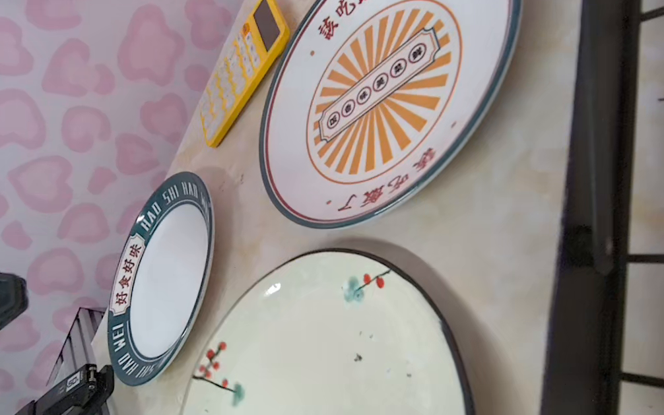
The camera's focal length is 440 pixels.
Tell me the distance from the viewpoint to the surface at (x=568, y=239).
Somewhere near 5.0 inches.
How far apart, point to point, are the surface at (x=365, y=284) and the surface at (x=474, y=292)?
They're about 2.5 inches apart.
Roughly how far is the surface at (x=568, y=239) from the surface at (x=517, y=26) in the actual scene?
They're about 5.2 inches apart.
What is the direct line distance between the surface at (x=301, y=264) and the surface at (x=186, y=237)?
About 7.2 inches apart.
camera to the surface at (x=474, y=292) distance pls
Roughly 8.7 inches from the viewpoint.
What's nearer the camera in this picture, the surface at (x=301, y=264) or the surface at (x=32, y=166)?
That's the surface at (x=301, y=264).
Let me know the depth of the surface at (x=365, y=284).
About 10.3 inches.
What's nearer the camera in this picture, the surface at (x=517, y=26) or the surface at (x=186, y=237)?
The surface at (x=517, y=26) is closer.
